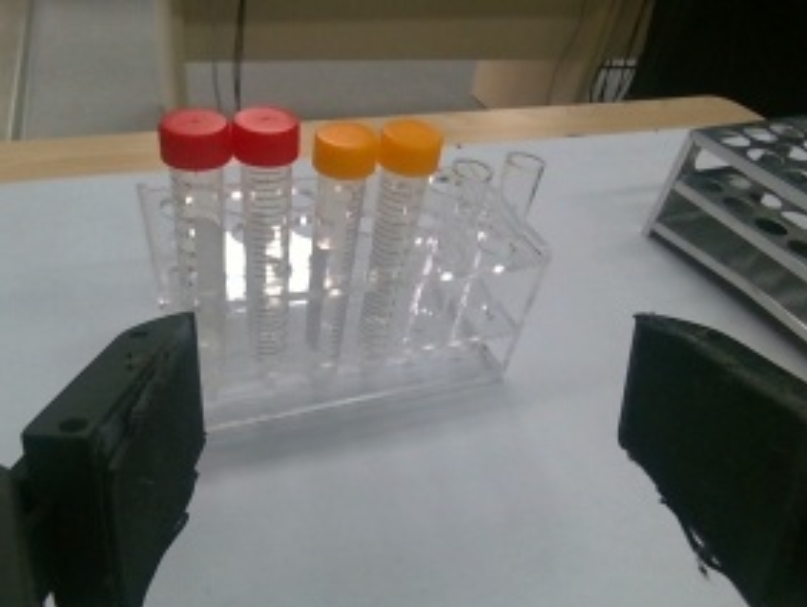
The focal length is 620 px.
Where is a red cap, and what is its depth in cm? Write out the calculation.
Position in the image: (196, 130)
Edge pixels: (161, 140), (230, 140)
Size in pixels = 230 - 161 = 69 px
True size ≈ 1.9 cm
Depth = focal length * true size / size in pixels = 620 * 1.9 / 69 = 17.1 cm
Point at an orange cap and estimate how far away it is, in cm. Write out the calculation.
Position in the image: (347, 141)
Edge pixels: (313, 151), (376, 151)
Size in pixels = 376 - 313 = 63 px
True size ≈ 2.0 cm
Depth = focal length * true size / size in pixels = 620 * 2.0 / 63 = 19.7 cm
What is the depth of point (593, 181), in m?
0.457
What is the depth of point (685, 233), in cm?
38.3
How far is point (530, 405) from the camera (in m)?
0.289
